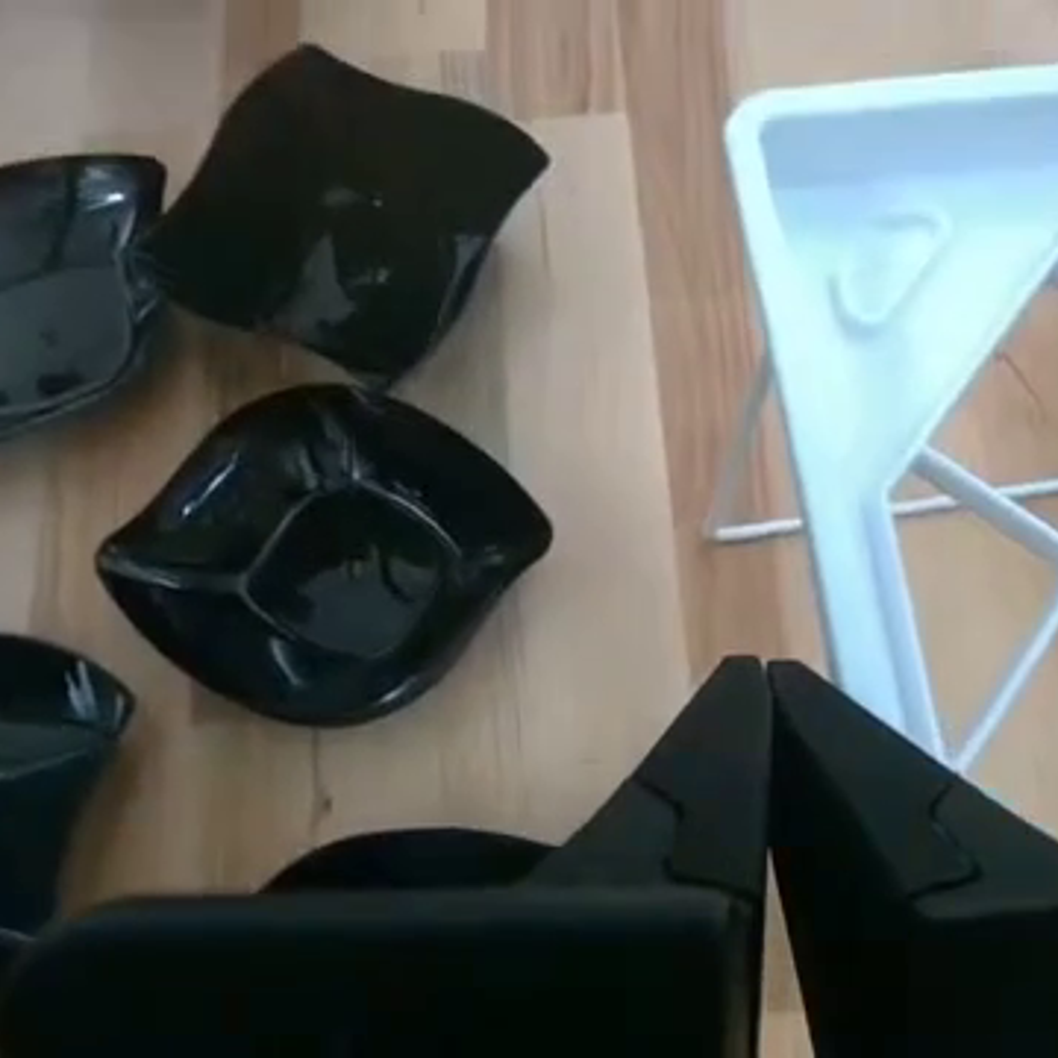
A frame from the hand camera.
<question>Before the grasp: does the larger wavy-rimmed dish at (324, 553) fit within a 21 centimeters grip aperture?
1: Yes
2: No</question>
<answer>1</answer>
